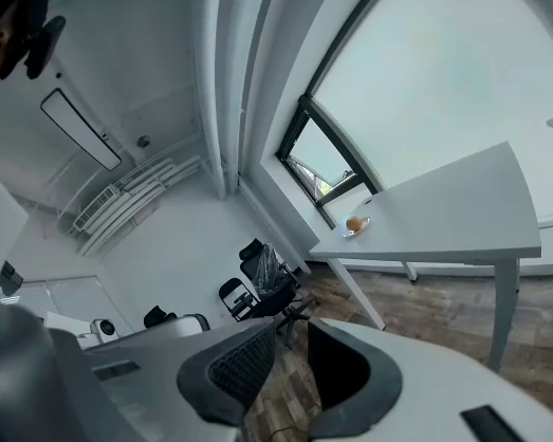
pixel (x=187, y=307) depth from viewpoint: 2.4m.
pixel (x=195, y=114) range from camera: 2.3m.
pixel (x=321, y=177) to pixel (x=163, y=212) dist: 2.8m.
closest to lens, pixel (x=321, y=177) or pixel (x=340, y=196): Pixel (x=340, y=196).
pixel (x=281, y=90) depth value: 1.1m.
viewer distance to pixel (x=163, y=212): 2.7m.
